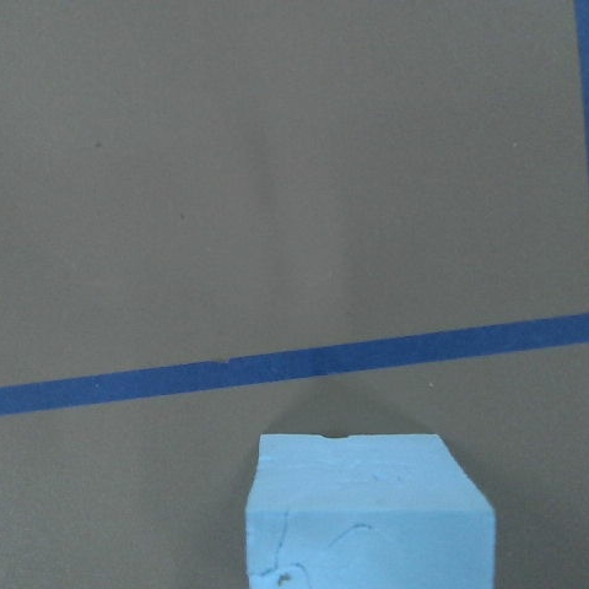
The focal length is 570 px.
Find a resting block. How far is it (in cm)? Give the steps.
Pixel: (355, 512)
Edges: (246, 511), (492, 511)
Span in pixels = 492 - 246 = 246 px
Actual span ≈ 6.0 cm
Distance = focal length * actual span / span in pixels = 570 * 6.0 / 246 = 13.9 cm
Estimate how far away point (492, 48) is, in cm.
18.4
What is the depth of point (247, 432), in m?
0.198
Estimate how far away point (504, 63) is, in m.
0.184
